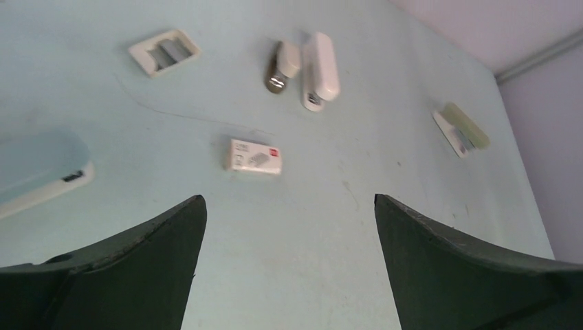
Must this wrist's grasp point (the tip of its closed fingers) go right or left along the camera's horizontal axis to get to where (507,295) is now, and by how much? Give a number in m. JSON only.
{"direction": "right", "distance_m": 0.043}

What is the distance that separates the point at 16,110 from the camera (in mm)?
218

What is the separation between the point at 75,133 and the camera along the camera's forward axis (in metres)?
0.234

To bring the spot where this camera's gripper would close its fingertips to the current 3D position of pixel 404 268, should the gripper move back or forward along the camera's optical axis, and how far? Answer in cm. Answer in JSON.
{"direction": "back", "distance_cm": 4.0}

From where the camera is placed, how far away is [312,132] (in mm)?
374

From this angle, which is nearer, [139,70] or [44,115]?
[44,115]

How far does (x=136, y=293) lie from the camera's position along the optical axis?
8.3cm

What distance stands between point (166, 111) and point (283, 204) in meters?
0.149

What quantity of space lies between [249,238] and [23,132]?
0.195 m

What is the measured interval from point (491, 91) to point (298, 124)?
673 mm

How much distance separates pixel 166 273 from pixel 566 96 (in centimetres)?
96.3

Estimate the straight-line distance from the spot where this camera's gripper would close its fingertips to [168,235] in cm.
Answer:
6.3

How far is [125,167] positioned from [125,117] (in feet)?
0.150

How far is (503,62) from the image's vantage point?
31.60 inches

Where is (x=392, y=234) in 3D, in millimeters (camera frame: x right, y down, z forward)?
(41, 28, 121)

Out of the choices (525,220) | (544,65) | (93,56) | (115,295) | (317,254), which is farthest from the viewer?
(544,65)

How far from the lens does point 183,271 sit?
0.117 metres

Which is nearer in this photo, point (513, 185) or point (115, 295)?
point (115, 295)

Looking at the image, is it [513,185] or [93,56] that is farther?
[513,185]

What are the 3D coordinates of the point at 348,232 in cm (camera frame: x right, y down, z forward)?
(6.7, 8.0, 35.4)

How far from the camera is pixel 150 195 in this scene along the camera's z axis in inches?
9.81

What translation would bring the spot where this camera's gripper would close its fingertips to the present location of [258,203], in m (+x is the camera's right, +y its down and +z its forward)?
(-0.034, 0.020, 0.152)

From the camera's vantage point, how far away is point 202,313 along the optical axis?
0.242m

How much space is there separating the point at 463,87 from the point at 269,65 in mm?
525

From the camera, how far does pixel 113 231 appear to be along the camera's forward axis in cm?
22.7

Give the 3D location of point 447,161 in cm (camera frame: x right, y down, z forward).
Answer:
(27.9, -0.9, 53.2)

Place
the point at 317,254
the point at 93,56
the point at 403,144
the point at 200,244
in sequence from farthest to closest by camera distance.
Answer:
1. the point at 403,144
2. the point at 317,254
3. the point at 93,56
4. the point at 200,244
